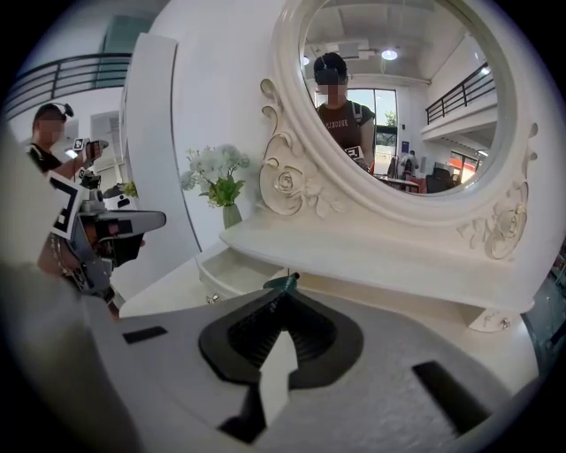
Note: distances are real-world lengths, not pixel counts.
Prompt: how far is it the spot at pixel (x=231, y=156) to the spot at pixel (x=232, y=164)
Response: 1.8 centimeters.

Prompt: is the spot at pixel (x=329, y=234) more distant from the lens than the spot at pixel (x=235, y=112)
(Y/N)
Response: N.

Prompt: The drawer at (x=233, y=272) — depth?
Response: 27.8 centimeters.

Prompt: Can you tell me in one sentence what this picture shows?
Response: A gripper-mounted fisheye camera looks at a white vanity table with an ornate oval mirror, a partly open drawer and a vase of pale flowers, while a person is reflected in the mirror.

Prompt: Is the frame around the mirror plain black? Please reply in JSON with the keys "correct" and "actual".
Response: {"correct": false, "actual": "The mirror's frame is white or cream, with carved floral decoration beside it."}

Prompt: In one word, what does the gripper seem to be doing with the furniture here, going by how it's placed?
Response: Unclear

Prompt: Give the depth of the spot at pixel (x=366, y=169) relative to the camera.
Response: 20.1 centimeters.

